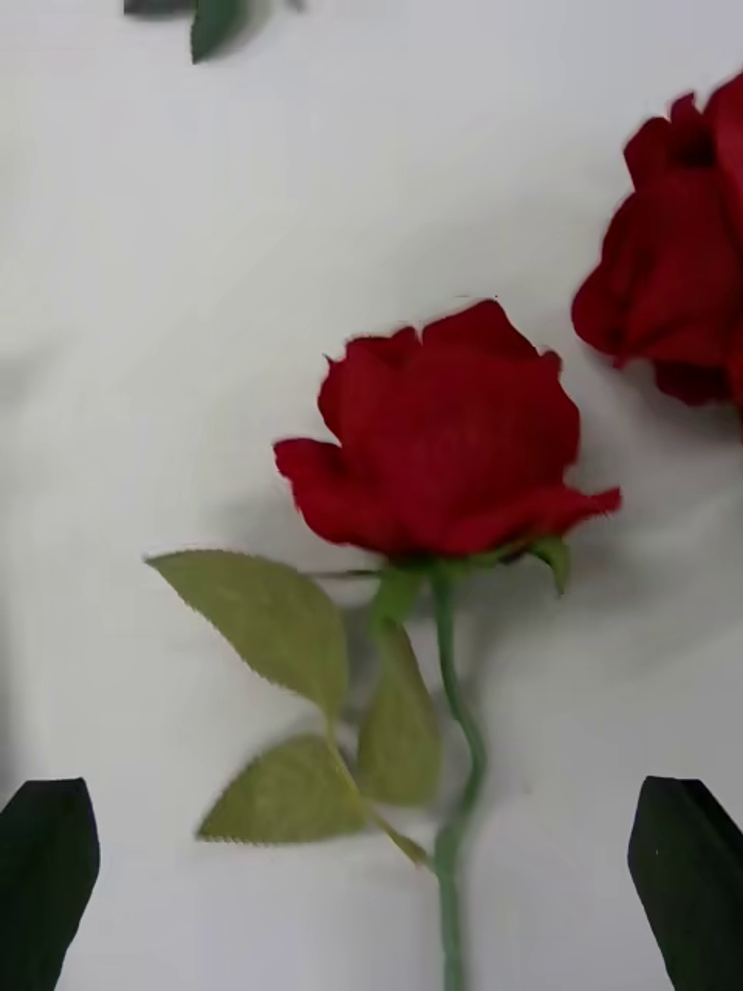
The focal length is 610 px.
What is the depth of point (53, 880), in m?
0.087
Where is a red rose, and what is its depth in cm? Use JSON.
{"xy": [468, 431], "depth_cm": 14.6}
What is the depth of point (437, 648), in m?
0.193
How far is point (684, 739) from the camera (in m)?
0.173
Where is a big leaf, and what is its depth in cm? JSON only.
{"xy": [282, 624], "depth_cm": 18.3}
